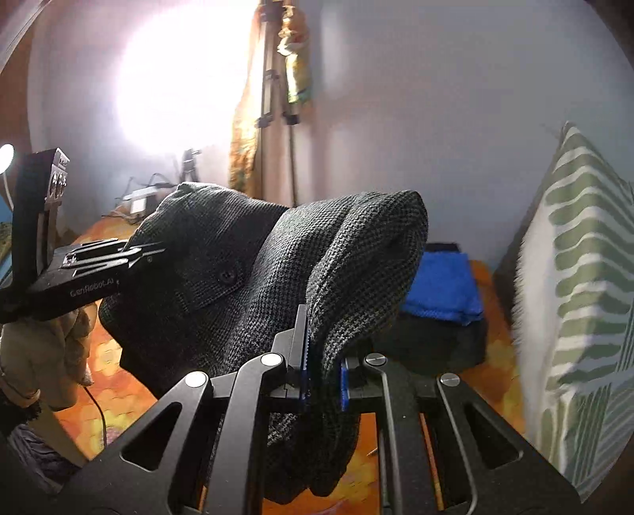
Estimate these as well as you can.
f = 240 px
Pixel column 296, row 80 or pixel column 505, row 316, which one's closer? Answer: Between pixel column 505, row 316 and pixel column 296, row 80, the one that comes first in depth is pixel column 296, row 80.
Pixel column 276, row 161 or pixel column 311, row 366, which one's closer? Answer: Between pixel column 311, row 366 and pixel column 276, row 161, the one that comes first in depth is pixel column 311, row 366.
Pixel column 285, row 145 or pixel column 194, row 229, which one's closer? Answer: Between pixel column 194, row 229 and pixel column 285, row 145, the one that comes first in depth is pixel column 194, row 229.
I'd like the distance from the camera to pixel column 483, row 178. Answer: The estimated depth of pixel column 483, row 178 from the camera is 414mm.
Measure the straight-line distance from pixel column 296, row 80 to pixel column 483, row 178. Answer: The distance from pixel column 296, row 80 to pixel column 483, row 178 is 414mm.
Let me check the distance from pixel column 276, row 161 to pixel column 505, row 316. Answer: The distance from pixel column 276, row 161 to pixel column 505, row 316 is 606mm.
